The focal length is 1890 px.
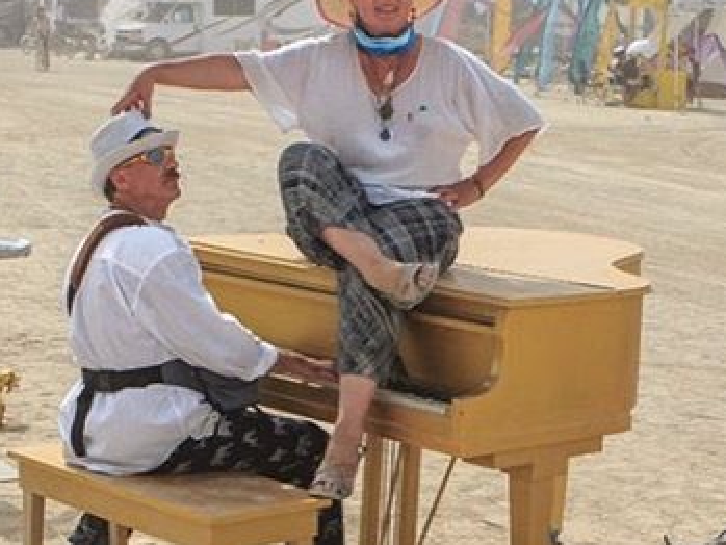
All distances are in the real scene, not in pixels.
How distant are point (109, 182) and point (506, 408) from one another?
118 cm

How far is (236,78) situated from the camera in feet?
17.0

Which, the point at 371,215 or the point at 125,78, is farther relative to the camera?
the point at 125,78

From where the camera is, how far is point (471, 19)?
46367mm

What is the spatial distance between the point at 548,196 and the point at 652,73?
16.1m

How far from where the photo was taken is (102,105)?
2893cm

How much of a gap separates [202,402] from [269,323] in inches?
27.3

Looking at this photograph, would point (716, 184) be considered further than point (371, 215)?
Yes

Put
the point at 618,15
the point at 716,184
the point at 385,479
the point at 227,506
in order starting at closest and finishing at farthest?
the point at 227,506
the point at 385,479
the point at 716,184
the point at 618,15

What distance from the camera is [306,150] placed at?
194 inches

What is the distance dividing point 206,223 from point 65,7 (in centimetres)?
4414

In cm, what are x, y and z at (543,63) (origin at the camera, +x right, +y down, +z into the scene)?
(355, -411, 3709)

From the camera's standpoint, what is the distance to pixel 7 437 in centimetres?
746

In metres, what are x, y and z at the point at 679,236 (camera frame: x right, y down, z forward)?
(2.41, -0.28, 14.46)

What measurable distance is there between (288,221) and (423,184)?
0.39 m

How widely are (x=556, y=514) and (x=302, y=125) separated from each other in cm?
183

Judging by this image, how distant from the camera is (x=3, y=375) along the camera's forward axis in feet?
24.9

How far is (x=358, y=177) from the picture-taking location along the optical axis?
5059 millimetres

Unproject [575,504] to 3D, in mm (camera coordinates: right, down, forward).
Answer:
(755, 825, 6761)

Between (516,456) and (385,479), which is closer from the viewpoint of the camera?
(516,456)

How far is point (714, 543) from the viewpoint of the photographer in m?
5.06

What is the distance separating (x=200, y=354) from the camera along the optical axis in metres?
4.79

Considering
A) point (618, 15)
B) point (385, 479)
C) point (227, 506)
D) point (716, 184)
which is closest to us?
point (227, 506)
